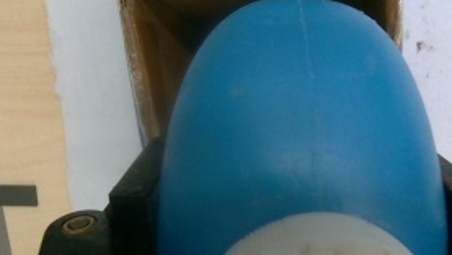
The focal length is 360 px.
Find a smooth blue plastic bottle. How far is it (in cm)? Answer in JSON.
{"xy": [299, 136], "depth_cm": 7.0}
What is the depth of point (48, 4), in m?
0.300
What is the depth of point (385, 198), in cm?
6.9
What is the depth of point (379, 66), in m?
0.079
